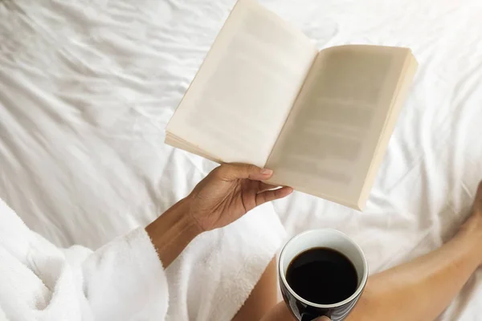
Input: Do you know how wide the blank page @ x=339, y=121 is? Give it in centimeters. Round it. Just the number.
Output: 10
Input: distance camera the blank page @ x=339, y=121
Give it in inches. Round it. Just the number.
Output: 33
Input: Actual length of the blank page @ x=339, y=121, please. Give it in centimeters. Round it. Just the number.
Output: 18
